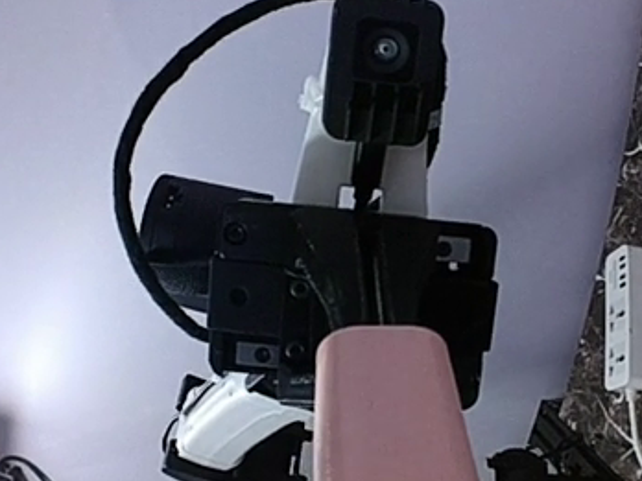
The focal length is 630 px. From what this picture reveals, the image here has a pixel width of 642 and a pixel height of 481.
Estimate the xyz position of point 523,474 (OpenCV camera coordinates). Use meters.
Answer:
(0.198, 0.237, 0.583)

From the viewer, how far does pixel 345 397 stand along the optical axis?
0.353ft

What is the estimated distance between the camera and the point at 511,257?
2.599 feet

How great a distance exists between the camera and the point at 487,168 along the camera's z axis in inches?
30.61

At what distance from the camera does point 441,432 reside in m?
0.098

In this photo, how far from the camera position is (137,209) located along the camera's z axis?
0.775 metres

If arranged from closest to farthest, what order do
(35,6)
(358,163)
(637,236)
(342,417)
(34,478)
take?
(342,417) → (358,163) → (637,236) → (35,6) → (34,478)

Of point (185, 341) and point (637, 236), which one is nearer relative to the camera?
point (637, 236)

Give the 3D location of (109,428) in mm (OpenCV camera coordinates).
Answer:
(-289, 254, 804)

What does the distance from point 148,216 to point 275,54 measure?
51.6 centimetres

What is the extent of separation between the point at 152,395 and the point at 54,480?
21.3 cm

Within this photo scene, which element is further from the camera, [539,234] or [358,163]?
[539,234]

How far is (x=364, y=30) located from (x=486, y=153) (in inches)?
24.25

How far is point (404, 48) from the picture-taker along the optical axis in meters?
0.195

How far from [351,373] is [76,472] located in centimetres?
83.9

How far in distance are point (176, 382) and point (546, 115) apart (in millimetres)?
594

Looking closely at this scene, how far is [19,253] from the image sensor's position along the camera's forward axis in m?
0.774

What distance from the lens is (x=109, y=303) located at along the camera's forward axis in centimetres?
78.5

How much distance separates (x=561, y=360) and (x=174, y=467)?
0.547 m

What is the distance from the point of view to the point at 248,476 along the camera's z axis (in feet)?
1.762

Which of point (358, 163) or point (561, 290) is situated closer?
point (358, 163)

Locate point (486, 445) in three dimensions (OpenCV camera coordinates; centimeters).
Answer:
(22.5, 28.7, 82.9)

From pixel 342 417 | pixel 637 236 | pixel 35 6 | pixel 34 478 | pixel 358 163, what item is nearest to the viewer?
pixel 342 417
